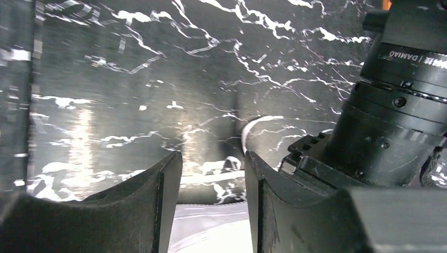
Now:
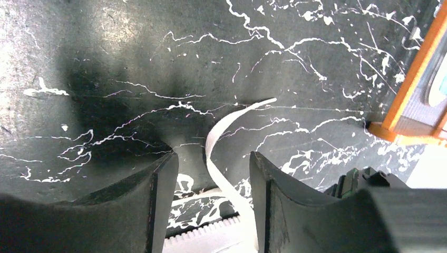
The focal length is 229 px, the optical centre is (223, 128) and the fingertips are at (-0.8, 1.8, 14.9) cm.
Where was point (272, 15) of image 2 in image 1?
[269, 69]
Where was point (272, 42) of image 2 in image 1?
[273, 82]
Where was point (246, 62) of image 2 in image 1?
[260, 93]
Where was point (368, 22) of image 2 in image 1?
[333, 68]
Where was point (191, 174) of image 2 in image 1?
[238, 157]
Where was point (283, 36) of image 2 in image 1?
[279, 79]
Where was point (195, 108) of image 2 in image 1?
[237, 117]
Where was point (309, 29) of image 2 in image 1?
[294, 75]
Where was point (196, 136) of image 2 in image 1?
[238, 133]
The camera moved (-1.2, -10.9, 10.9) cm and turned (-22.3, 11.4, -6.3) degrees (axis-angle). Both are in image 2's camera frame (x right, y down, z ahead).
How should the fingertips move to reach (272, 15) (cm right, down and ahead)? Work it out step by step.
In image 1: (269, 69)
Lens distortion: small
Corrected for the turn = (269, 69) rotated by (22.3, -11.4, 6.3) degrees = (240, -35)
Shift in y = -35 - 15 = -50 px
Pixels from centre = -35 - 128 = -163 px
Depth = (focal length * move down - pixels from centre * move ahead) / shift = (229 * (-10.9) - (-163) * 10.9) / (-50) = (-2496.1 - (-1776.7)) / (-50) = -719.4 / (-50) = 14.4 cm
Right of the camera = (x - centre x) * depth / focal length = (272 - 223) * 14.4 / 229 = 3.1 cm
Down from the camera = (y - centre y) * depth / focal length = (15 - 128) * 14.4 / 229 = -7.1 cm
From the fingertips = (right, down, depth) - fingertips = (3.1, -7.1, 14.4) - (-0.8, 1.8, 14.9) = (3.9, -8.9, -0.5) cm
Between the fingers? no
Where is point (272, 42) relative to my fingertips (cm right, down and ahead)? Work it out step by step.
In image 1: (273, 82)
Lens distortion: small
Corrected for the turn = (273, 82) rotated by (22.3, -11.4, 6.3) degrees = (241, -17)
Shift in y = -17 - 42 = -59 px
Pixels from centre = -17 - 128 = -145 px
Depth = (focal length * move down - pixels from centre * move ahead) / shift = (229 * (-10.9) - (-145) * 10.9) / (-59) = (-2496.1 - (-1580.5)) / (-59) = -915.6 / (-59) = 15.5 cm
Right of the camera = (x - centre x) * depth / focal length = (272 - 223) * 15.5 / 229 = 3.3 cm
Down from the camera = (y - centre y) * depth / focal length = (42 - 128) * 15.5 / 229 = -5.8 cm
From the fingertips = (right, down, depth) - fingertips = (3.3, -5.8, 15.5) - (-0.8, 1.8, 14.9) = (4.1, -7.6, 0.6) cm
Between the fingers? no
